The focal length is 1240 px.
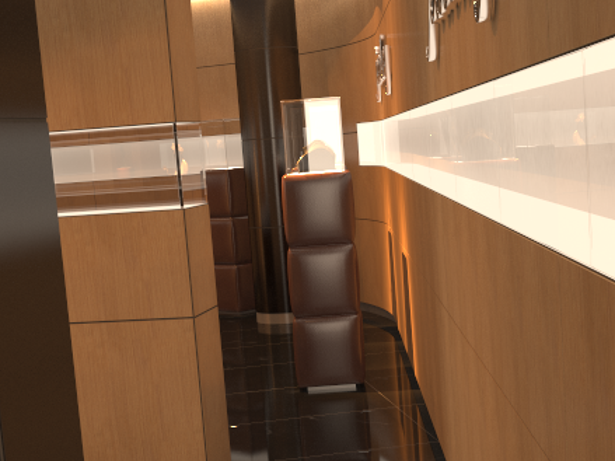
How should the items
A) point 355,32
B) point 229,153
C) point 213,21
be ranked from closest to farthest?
point 355,32, point 229,153, point 213,21

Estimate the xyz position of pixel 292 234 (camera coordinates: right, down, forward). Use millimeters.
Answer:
(-104, 32, 8483)

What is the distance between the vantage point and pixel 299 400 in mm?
8335

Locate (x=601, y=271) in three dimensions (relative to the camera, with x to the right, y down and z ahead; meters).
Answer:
(0.53, 0.07, 2.22)

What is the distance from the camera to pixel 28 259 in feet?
8.77

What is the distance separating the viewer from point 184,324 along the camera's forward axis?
592 centimetres

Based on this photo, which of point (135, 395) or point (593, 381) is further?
point (135, 395)

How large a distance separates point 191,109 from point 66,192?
0.72m

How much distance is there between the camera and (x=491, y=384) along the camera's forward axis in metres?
3.98

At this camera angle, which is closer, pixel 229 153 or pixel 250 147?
pixel 250 147

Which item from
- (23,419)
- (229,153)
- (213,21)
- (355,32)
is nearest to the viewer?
(23,419)

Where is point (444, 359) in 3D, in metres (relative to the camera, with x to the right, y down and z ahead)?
(0.64, 0.60, 5.78)

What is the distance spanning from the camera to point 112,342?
600 centimetres

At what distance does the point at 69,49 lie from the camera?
19.4 feet

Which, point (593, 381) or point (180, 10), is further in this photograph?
point (180, 10)

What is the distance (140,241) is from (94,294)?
355mm

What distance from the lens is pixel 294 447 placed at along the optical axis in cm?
702

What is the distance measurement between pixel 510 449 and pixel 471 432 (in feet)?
3.77

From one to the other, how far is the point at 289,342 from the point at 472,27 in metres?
7.14

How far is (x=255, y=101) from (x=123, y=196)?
6.01 m

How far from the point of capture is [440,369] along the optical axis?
6.07 meters

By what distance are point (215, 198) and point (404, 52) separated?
581 cm

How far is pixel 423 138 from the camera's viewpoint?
6.25 m
